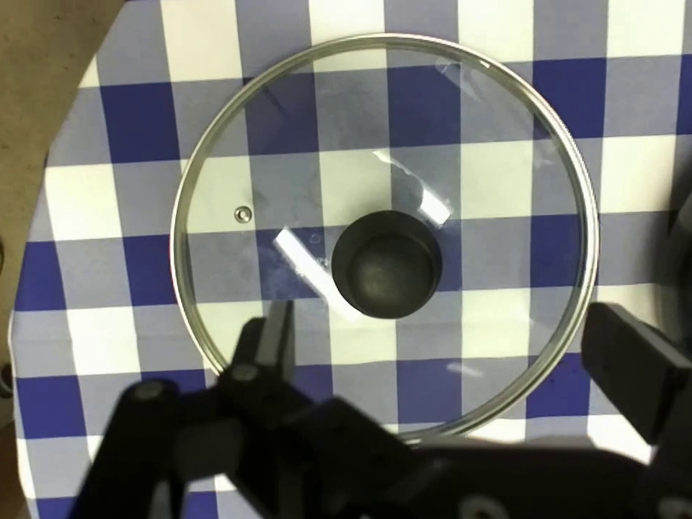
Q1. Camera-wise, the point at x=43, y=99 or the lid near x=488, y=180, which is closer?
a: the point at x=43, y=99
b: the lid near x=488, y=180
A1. b

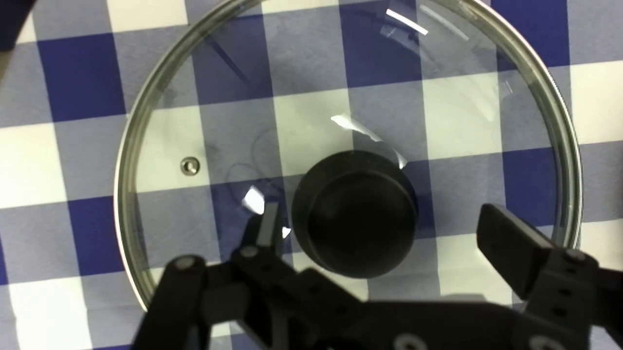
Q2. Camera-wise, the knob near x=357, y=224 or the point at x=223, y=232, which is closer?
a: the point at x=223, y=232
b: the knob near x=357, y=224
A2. b

